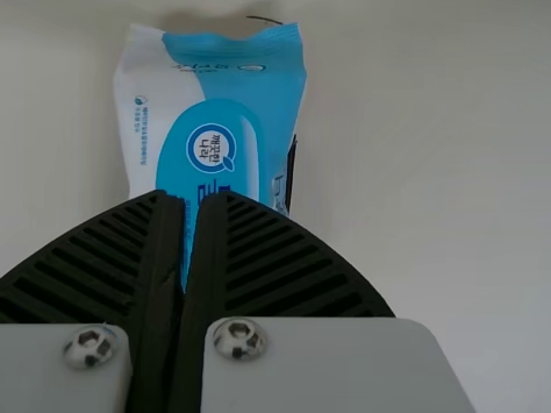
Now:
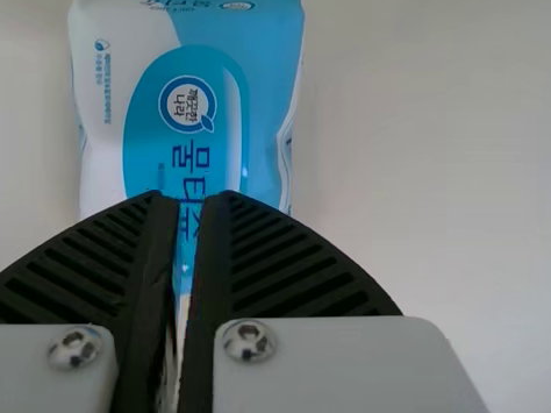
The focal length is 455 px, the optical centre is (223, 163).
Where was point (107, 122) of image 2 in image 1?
[143, 164]
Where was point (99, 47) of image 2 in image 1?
[138, 102]
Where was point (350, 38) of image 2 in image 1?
[347, 93]
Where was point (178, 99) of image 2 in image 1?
[203, 143]
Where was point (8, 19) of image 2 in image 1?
[56, 81]
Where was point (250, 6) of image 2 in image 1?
[262, 68]
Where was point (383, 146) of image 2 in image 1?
[381, 185]
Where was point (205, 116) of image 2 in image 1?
[226, 158]
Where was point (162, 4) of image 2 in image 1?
[189, 67]
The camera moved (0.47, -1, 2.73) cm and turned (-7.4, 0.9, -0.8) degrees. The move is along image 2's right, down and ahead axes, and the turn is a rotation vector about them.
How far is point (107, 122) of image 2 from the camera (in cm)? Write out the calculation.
Match in image 1: (143, 164)
Lens distortion: small
Corrected for the turn = (143, 164) rotated by (7.4, -0.9, 0.8) degrees = (135, 104)
Parallax in x = 135 - 107 = 28 px
Pixels from centre = 135 - 223 = -88 px
Depth = (focal length · move right - pixels from centre · move ahead) / parallax = (455 · 0.47 - (-88) · 2.73) / 28 = (213.85 - (-240.24)) / 28 = 454.09 / 28 = 16.2 cm
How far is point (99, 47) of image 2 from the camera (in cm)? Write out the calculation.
Match in image 1: (138, 102)
Lens distortion: small
Corrected for the turn = (138, 102) rotated by (7.4, -0.9, 0.8) degrees = (130, 39)
Parallax in x = 130 - 99 = 31 px
Pixels from centre = 130 - 223 = -93 px
Depth = (focal length · move right - pixels from centre · move ahead) / parallax = (455 · 0.47 - (-93) · 2.73) / 31 = (213.85 - (-253.89)) / 31 = 467.74 / 31 = 15.1 cm
